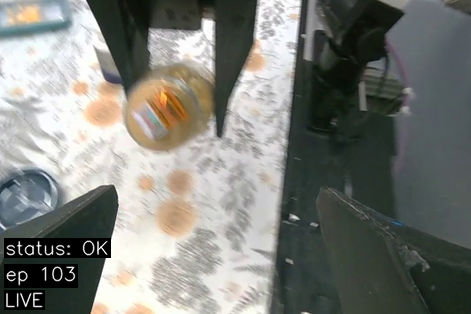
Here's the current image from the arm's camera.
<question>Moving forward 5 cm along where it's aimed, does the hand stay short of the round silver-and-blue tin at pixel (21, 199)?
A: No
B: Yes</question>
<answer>B</answer>
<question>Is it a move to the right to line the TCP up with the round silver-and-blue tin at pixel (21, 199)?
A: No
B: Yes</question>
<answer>A</answer>
